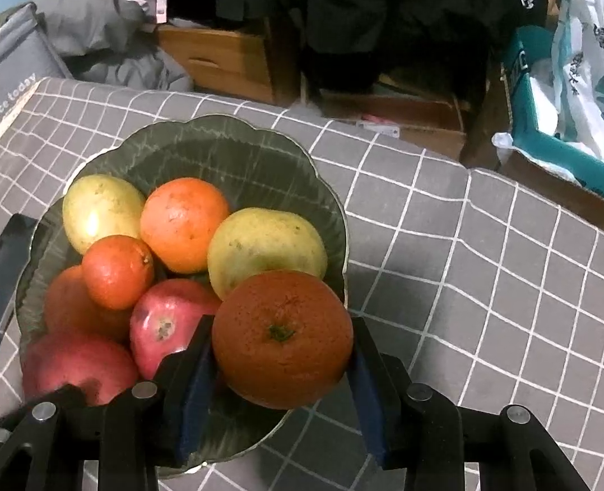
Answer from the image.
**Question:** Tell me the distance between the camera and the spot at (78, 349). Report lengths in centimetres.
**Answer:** 14.0

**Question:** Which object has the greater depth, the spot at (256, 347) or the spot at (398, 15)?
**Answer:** spot at (398, 15)

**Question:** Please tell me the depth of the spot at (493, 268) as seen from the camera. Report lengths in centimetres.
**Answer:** 20.7

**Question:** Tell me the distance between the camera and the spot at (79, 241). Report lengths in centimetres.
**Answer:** 20.1

